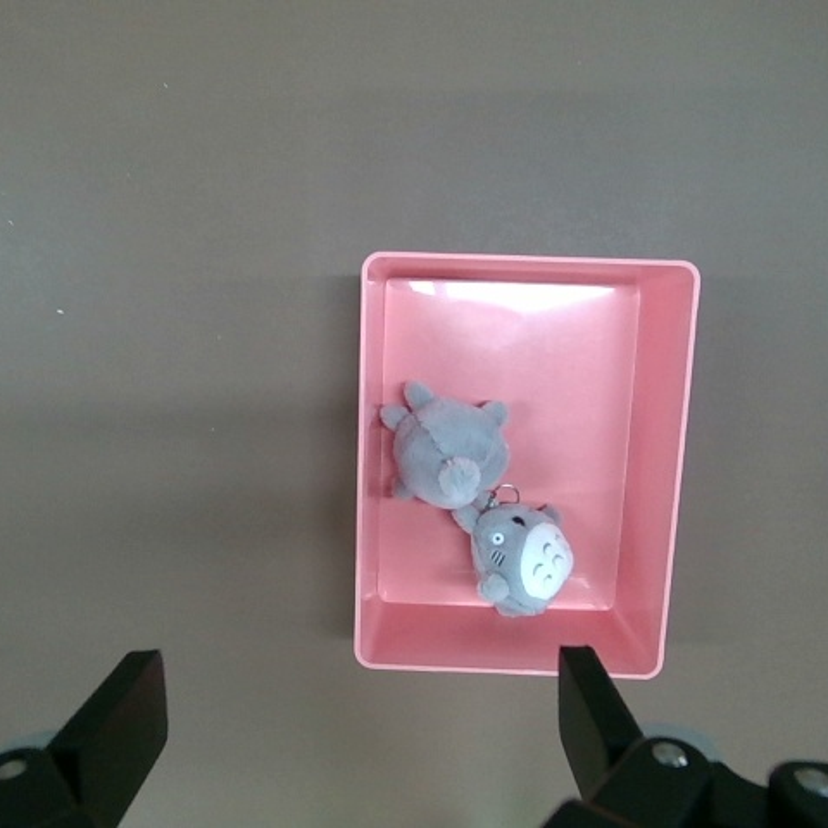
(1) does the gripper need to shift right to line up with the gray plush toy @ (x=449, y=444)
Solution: Yes
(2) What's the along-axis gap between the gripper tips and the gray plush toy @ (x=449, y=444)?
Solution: 36.1 cm from the fingertips.
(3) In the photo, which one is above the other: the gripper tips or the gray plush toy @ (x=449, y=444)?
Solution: In the photo, the gray plush toy @ (x=449, y=444) is above the gripper tips.
